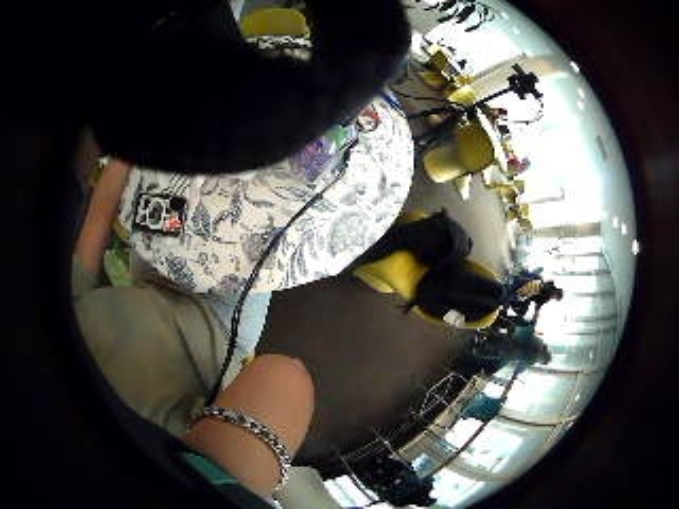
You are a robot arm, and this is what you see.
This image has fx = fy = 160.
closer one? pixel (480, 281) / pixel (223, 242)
pixel (223, 242)
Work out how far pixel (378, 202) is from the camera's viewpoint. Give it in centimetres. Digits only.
38.0
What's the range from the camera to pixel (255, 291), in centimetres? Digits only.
25.7
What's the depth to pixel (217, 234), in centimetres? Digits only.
23.0
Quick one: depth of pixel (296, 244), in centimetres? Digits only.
29.3
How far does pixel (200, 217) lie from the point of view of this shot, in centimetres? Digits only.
21.6
